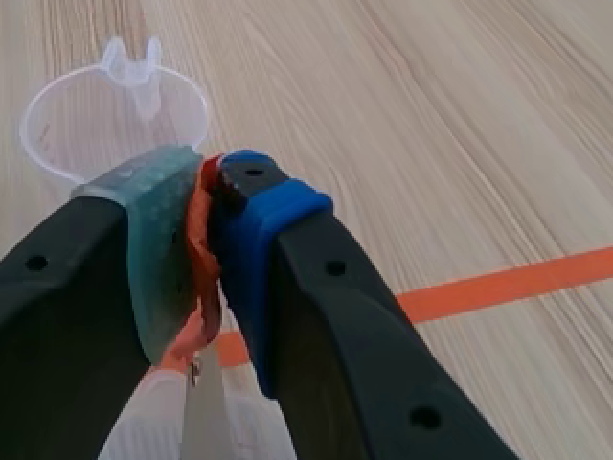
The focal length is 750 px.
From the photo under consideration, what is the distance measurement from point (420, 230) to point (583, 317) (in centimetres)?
10.0

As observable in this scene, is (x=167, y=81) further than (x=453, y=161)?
No

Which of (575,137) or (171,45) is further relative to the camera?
(171,45)

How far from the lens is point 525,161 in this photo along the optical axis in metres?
0.491

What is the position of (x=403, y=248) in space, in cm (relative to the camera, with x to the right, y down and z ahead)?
(5.5, 1.0, 43.7)

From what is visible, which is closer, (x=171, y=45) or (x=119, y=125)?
(x=119, y=125)

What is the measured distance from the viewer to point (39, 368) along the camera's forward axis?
0.272 ft

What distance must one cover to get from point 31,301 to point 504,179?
16.87 inches

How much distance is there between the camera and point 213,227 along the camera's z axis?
120 mm

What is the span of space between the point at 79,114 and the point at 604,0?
1.510 ft

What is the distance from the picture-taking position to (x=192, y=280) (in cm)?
12.4

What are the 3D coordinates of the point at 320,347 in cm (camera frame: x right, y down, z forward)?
(0.1, 1.3, 8.3)

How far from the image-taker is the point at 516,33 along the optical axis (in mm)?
590

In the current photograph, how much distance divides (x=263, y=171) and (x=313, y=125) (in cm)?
39.4

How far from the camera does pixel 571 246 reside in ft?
1.457

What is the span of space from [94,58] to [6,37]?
76mm

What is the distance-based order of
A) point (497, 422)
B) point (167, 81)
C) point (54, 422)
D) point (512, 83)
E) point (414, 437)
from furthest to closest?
point (512, 83) → point (167, 81) → point (497, 422) → point (54, 422) → point (414, 437)

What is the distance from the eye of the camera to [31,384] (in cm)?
8.1

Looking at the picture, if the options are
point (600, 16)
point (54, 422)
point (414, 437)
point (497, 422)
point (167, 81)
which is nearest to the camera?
point (414, 437)

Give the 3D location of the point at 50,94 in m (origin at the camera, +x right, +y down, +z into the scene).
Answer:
(-0.132, -0.070, 0.379)

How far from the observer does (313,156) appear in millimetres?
483

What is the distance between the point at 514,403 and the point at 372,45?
30.1 cm

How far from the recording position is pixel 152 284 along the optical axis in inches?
4.40
